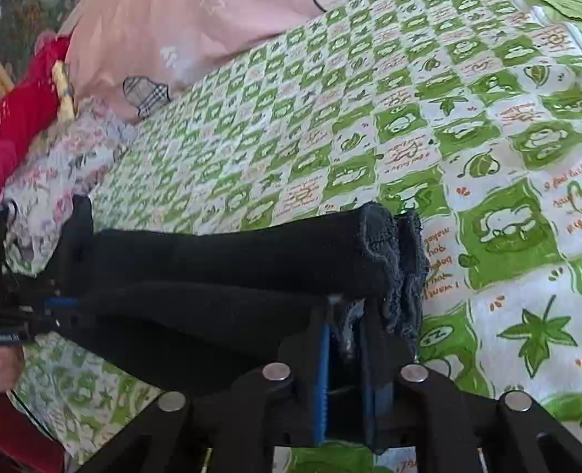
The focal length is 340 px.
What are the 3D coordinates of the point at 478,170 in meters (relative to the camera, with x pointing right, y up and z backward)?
(0.095, 0.033, -0.151)

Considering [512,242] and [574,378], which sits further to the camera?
[512,242]

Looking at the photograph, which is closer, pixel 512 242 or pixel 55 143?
pixel 512 242

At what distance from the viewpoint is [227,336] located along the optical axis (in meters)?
0.17

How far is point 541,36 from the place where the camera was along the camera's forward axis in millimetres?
197

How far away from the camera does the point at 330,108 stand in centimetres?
34.7

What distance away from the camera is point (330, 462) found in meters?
0.10

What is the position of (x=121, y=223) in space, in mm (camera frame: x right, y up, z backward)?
(-278, 18, -504)

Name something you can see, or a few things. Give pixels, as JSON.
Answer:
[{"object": "pants", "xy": [256, 258]}]

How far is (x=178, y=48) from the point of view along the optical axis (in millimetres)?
632

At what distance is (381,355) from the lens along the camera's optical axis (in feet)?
0.28

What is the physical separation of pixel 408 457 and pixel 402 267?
80 mm

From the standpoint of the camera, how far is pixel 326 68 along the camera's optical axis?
1.424ft

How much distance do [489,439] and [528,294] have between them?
0.212ft

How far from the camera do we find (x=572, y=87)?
0.503ft

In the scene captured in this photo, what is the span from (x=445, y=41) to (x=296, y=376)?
35.3 centimetres

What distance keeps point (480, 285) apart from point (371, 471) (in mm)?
82

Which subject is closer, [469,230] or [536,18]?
[469,230]
